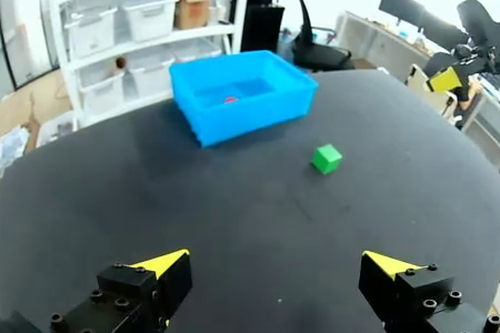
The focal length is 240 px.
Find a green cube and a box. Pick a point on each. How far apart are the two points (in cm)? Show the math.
Green cube: pixel (327, 160), depth ≈ 34.1 cm
Box: pixel (245, 122), depth ≈ 36.8 cm
Difference in the image plane ≈ 13.9 cm
Depth difference = 36.8 - 34.1 = 2.7 cm
Straight-line distance = √(difference in the image plane² + depth difference²) = √(13.9² + 2.7²) = 14.2 cm
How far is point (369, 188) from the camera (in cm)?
35.8
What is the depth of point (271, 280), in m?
0.238
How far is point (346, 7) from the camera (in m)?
2.173
